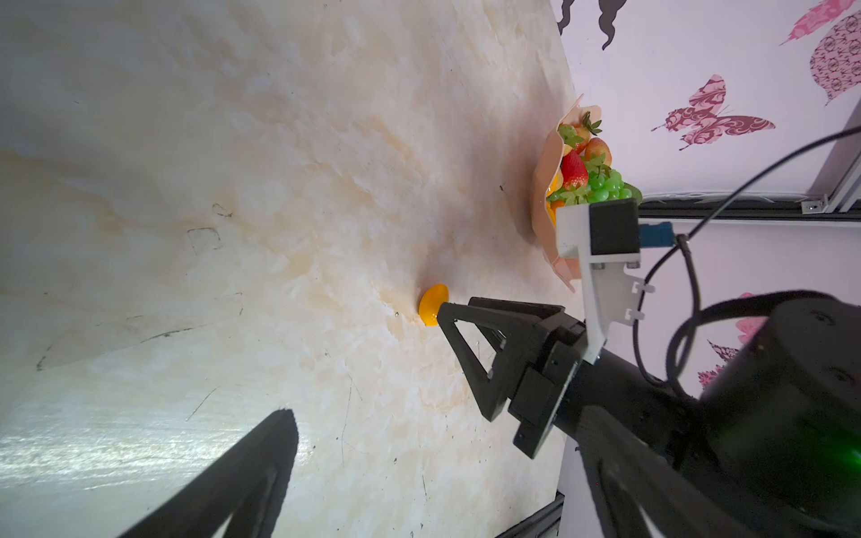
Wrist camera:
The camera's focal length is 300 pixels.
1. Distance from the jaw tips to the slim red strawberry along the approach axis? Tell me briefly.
About 13.4 in, forward only.
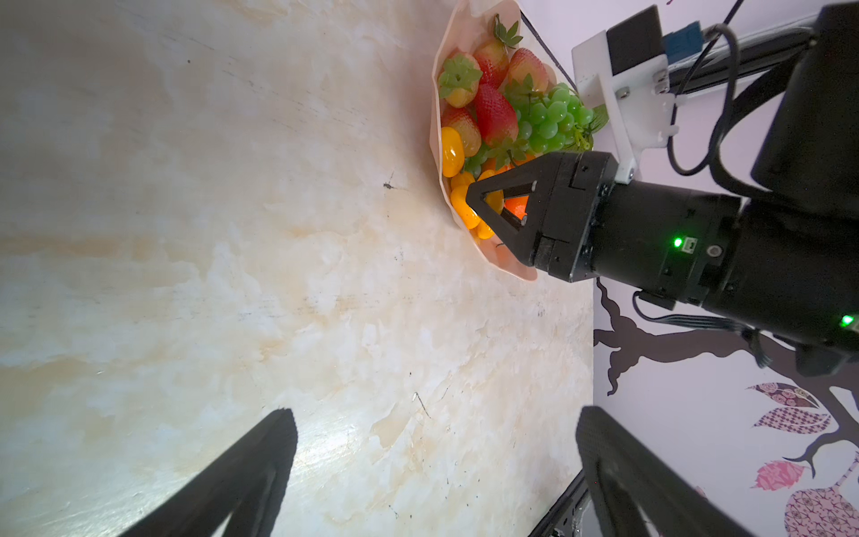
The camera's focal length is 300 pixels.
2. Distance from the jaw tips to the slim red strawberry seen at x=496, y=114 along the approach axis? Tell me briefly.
About 9.4 in, forward only.
